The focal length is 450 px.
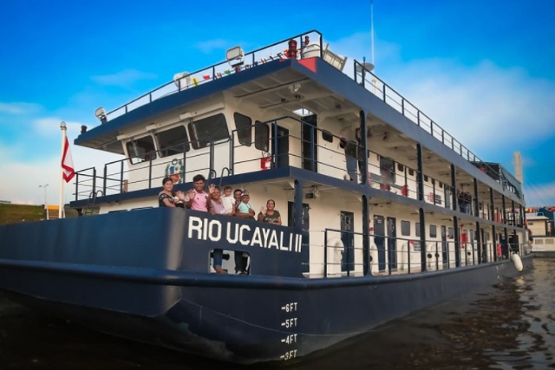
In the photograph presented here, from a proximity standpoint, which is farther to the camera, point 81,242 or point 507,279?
point 507,279

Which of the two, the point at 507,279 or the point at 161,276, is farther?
the point at 507,279

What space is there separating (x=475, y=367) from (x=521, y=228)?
20875 mm

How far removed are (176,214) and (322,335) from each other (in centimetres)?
310

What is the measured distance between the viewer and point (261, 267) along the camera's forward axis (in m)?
6.28

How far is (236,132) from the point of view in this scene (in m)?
8.36

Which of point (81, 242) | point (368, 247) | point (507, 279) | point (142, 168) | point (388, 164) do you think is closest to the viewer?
point (81, 242)

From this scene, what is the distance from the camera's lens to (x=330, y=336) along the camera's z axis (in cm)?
701

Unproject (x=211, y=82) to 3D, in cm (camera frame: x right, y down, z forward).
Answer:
(-124, -192, 833)

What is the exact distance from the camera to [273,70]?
7.54 m

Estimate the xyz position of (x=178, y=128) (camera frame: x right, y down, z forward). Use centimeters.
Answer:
(-212, -121, 957)

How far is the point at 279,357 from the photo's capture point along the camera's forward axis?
6.12 meters

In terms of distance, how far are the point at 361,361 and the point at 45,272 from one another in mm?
4898

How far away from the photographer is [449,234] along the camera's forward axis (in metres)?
16.8

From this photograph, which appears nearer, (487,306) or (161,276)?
(161,276)

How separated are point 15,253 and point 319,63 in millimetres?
6353

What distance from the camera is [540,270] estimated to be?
2555 centimetres

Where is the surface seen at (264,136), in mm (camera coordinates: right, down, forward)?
(-265, -984, 8992)

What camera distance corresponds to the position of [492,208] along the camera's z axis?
1844 centimetres

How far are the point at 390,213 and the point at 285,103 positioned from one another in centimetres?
507

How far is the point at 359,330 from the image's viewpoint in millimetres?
7770

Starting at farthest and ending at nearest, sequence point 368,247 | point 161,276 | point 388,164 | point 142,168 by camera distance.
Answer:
point 388,164 → point 142,168 → point 368,247 → point 161,276

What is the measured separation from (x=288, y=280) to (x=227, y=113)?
3.66 m
